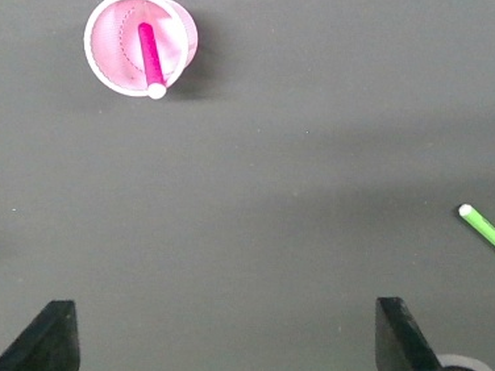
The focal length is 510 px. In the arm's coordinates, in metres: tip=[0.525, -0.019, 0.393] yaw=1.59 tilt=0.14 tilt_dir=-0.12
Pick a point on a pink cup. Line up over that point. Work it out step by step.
Pink cup: pixel (120, 58)
Spot straight below the gripper: (258, 115)
Offset right in the image ~ -0.137 m
Offset up in the image ~ 0.066 m
Image right, in the arm's axes = (cos(yaw), sin(yaw)) = (cos(1.59), sin(1.59)) = (-0.019, 1.000)
Image up, in the arm's axes = (-sin(yaw), cos(yaw)) = (-1.000, -0.019)
Move = offset right * image right + offset up * image up = -0.137 * (-0.019, 1.000) + 0.066 * (-1.000, -0.019) = (-0.063, -0.138) m
Goal = tip + move = (0.525, -0.019) + (-0.063, -0.138) = (0.462, -0.157) m
Distance to move = sqrt((-0.063)**2 + (-0.138)**2) = 0.152 m
Already lined up (within 0.02 m)? 0.152 >= 0.02, so no
